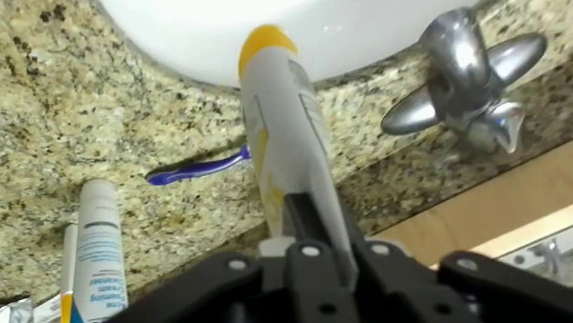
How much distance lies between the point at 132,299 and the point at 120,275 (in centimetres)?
23.3

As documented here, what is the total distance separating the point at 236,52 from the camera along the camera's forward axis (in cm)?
47.9

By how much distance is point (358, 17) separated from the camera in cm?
49.2

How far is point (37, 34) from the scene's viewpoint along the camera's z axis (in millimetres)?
384

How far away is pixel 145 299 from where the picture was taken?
0.104 metres

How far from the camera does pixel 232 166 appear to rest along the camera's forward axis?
54.6cm

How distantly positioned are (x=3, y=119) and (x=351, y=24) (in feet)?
1.059

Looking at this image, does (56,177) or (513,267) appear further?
(56,177)

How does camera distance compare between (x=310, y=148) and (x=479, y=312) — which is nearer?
(x=479, y=312)

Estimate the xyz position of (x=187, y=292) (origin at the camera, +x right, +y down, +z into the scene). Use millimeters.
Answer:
(-21, 27, 107)

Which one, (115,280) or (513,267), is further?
(115,280)

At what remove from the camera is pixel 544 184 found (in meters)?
0.497

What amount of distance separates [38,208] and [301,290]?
1.608 ft

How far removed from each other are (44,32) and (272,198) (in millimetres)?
299

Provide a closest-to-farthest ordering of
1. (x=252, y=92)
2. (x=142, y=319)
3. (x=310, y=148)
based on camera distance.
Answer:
(x=142, y=319) < (x=310, y=148) < (x=252, y=92)

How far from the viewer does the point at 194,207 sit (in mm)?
581

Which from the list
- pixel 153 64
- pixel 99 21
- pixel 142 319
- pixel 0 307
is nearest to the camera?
pixel 142 319

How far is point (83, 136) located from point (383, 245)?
1.304 feet

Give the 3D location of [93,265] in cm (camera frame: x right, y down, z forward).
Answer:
(-17.1, 9.2, 44.7)

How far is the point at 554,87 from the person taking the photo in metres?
0.541

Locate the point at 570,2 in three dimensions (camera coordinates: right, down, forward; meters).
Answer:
(0.245, -0.139, 0.494)

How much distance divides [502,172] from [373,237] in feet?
0.441

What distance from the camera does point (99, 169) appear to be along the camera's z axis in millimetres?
503
